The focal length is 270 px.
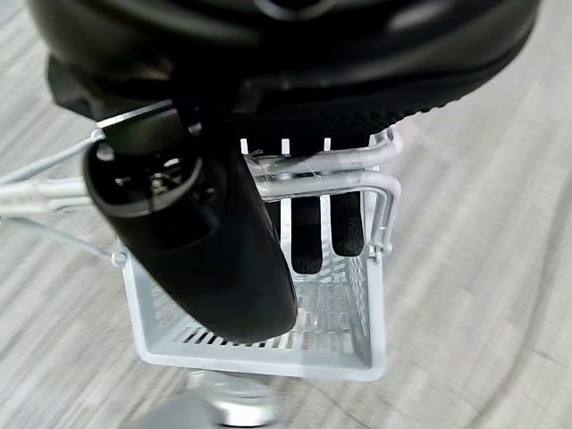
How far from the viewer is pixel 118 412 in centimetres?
54.0

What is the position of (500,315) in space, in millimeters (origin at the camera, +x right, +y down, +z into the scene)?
(481, 207, 606)

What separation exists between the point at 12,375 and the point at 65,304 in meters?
0.174

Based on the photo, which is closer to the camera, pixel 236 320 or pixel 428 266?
pixel 236 320

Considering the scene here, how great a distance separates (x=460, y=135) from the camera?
0.690 m

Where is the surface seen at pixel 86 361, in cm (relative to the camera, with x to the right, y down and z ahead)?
(-41.6, 28.7, 56.0)

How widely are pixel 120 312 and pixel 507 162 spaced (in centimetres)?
98.4

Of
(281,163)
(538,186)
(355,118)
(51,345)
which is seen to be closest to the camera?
(355,118)

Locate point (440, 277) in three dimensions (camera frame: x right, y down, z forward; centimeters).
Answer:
(34.9, 12.2, 61.4)

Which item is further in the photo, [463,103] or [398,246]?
[463,103]

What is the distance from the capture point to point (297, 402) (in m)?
0.545

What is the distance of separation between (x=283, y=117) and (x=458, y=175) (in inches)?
29.45

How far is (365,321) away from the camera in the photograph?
0.292 m

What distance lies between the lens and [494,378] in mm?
579

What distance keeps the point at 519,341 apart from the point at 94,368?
3.012 ft

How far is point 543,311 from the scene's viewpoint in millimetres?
615

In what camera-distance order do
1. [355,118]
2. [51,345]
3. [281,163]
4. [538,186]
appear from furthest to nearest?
[538,186]
[51,345]
[281,163]
[355,118]

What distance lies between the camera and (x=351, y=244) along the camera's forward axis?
0.415 feet

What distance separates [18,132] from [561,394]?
4.679ft

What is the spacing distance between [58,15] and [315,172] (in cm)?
8.2

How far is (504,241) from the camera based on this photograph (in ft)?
2.099

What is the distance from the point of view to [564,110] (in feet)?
2.388

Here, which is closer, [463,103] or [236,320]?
[236,320]
